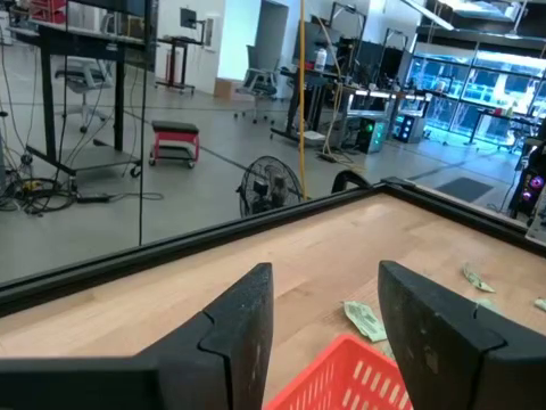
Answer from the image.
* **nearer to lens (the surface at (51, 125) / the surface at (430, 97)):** the surface at (51, 125)
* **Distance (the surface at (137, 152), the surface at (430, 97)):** 4.23m
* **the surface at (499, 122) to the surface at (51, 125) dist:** 5.37m
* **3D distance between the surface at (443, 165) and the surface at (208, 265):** 5.37m
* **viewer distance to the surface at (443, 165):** 5.14m
